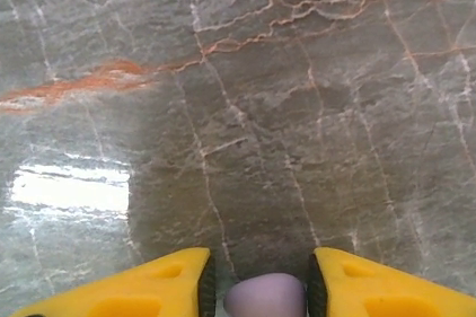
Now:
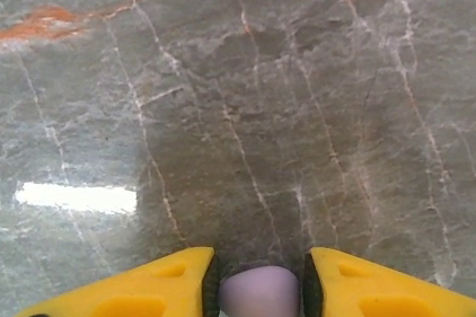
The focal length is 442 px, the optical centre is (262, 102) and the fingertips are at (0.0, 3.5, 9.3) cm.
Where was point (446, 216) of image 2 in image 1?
out of view
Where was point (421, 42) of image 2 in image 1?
out of view
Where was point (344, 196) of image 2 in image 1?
[397, 241]
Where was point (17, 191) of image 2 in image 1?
[76, 234]
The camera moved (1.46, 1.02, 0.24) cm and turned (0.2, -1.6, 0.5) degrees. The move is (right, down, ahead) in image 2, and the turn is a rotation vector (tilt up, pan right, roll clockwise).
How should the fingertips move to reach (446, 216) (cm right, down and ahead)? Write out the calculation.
Match in image 1: out of view, so can't triangulate
Depth ≈ 8.9 cm
Right of the camera = (x - centre x) · depth / focal length = (446 - 262) · 8.9 / 442 = 3.7 cm
Down from the camera = (y - centre y) · depth / focal length = (216 - 102) · 8.9 / 442 = 2.3 cm
From the fingertips = (right, down, depth) - fingertips = (3.7, 2.3, 8.9) - (0.0, 3.5, 9.3) = (3.7, -1.2, -0.4) cm
If I closed now, would that point be between the fingertips? maybe
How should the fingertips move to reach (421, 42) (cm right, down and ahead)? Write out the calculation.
Match in image 1: out of view, so can't triangulate
Depth ≈ 8.0 cm
Right of the camera = (x - centre x) · depth / focal length = (421 - 262) · 8.0 / 442 = 2.9 cm
Down from the camera = (y - centre y) · depth / focal length = (42 - 102) · 8.0 / 442 = -1.1 cm
From the fingertips = (right, down, depth) - fingertips = (2.9, -1.1, 8.0) - (0.0, 3.5, 9.3) = (2.9, -4.6, -1.3) cm
If I closed now, would that point be between the fingertips? no
